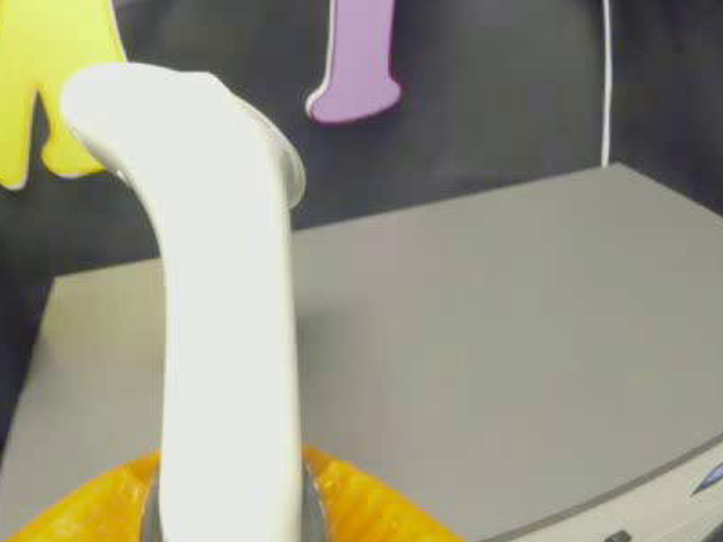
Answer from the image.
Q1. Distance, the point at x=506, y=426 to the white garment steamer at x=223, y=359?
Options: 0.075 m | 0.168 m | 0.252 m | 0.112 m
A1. 0.168 m

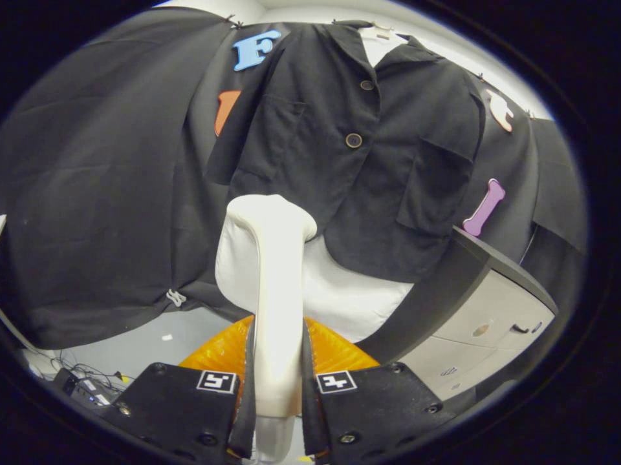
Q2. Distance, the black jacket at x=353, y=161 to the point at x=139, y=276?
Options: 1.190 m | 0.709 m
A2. 1.190 m

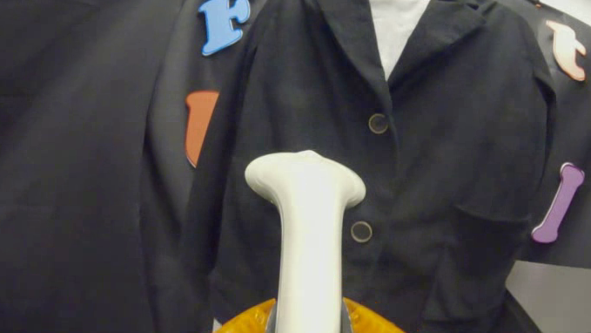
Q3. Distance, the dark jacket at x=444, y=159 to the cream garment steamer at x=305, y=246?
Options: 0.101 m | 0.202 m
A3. 0.202 m

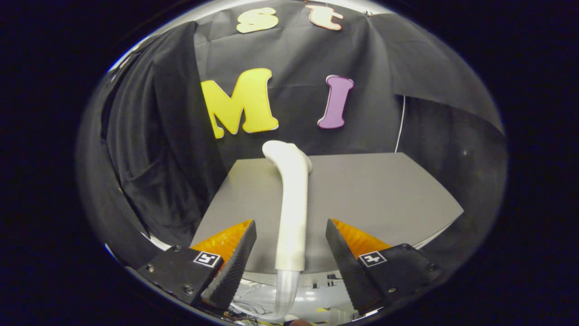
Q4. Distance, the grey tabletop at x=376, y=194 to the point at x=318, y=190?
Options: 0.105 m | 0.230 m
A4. 0.105 m

